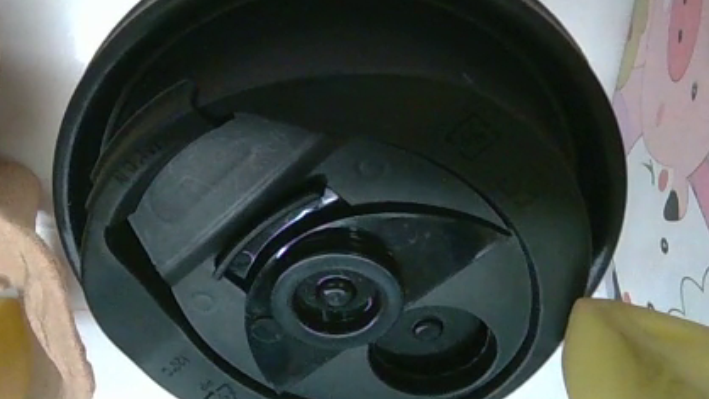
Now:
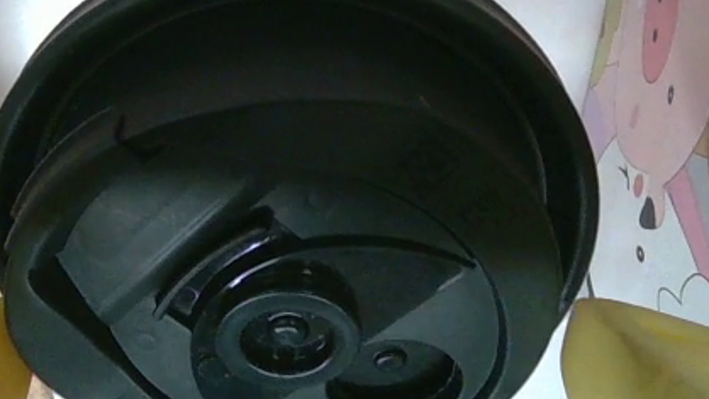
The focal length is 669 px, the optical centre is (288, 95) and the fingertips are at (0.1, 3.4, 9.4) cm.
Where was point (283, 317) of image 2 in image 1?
[332, 280]
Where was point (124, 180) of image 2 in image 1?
[194, 147]
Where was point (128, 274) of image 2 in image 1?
[191, 236]
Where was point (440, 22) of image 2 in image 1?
[485, 8]
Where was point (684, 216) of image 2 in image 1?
[706, 206]
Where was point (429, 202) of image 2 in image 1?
[470, 173]
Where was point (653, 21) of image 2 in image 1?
[678, 22]
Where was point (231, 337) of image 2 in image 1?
[284, 296]
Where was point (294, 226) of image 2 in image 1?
[345, 193]
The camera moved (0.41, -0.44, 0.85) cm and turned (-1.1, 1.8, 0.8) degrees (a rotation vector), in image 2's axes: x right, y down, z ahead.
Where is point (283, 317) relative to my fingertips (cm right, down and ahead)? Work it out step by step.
Same point in image 1: (332, 280)
Lens distortion: small
With the camera's turn undone = (332, 280) rotated by (1.1, -1.8, -0.8) degrees = (313, 265)
Parallax in y = 265 - 317 = -52 px
Pixels from centre = 265 - 95 = 170 px
Depth = (focal length × move down - pixels from centre × move ahead) / parallax = (669 × (-0.44) - 170 × 0.85) / (-52) = (-294.36 - 144.5) / (-52) = -438.86 / (-52) = 8.4 cm
Right of the camera = (x - centre x) × depth / focal length = (283 - 288) × 8.4 / 669 = -0.1 cm
Down from the camera = (y - centre y) × depth / focal length = (317 - 95) × 8.4 / 669 = 2.8 cm
From the fingertips = (right, down, depth) - fingertips = (-0.1, 2.8, 8.4) - (0.1, 3.4, 9.4) = (-0.2, -0.6, -1.0) cm
If I closed now, would that point be between the fingertips? yes
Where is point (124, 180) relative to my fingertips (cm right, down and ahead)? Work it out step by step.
Same point in image 1: (194, 147)
Lens distortion: small
With the camera's turn undone = (194, 147) rotated by (1.1, -1.8, -0.8) degrees = (173, 136)
Parallax in x = 173 - 124 = 49 px
Pixels from centre = 173 - 288 = -115 px
Depth = (focal length × move right - pixels from centre × move ahead) / parallax = (669 × 0.41 - (-115) × 0.85) / 49 = (274.29 - (-97.75)) / 49 = 372.04 / 49 = 7.6 cm
Right of the camera = (x - centre x) × depth / focal length = (124 - 288) × 7.6 / 669 = -1.9 cm
Down from the camera = (y - centre y) × depth / focal length = (180 - 95) × 7.6 / 669 = 1.0 cm
From the fingertips = (right, down, depth) - fingertips = (-1.9, 1.0, 7.6) - (0.1, 3.4, 9.4) = (-2.0, -2.4, -1.8) cm
If I closed now, would that point be between the fingertips? no
